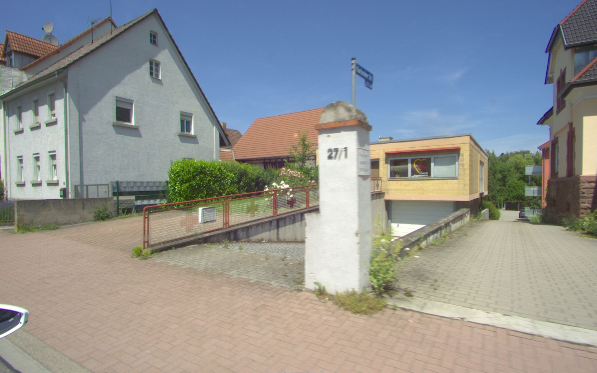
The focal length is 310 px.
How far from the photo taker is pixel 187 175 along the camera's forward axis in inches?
557

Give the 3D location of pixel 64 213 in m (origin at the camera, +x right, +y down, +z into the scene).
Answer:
(-8.63, 0.75, 11.22)

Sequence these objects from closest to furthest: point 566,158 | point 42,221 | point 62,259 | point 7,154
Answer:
point 62,259 < point 42,221 < point 566,158 < point 7,154

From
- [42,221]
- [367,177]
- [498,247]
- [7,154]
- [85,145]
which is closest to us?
[367,177]

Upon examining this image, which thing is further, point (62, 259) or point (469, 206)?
point (469, 206)

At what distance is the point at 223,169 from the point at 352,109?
12.8 m

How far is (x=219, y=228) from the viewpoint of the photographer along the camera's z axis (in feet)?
28.6

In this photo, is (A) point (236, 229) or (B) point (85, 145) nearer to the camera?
(A) point (236, 229)

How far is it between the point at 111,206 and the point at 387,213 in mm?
14380

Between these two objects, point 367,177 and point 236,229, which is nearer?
point 367,177

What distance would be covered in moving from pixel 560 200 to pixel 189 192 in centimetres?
1996

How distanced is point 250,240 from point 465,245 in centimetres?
606

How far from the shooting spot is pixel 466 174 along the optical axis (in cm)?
1581

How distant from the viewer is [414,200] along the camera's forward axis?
17421 mm

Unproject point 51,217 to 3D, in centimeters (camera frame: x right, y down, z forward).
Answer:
(-883, 86, 1092)

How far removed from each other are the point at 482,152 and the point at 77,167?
2490 cm

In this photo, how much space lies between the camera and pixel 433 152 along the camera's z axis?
54.7 ft

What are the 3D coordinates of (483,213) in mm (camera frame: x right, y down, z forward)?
(14159, 1535, 23444)

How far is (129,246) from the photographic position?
7.27 m

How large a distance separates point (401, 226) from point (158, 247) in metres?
15.0

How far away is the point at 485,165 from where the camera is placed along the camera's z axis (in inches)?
958

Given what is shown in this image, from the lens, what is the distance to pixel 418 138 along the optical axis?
56.1ft

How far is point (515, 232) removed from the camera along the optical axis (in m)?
11.8
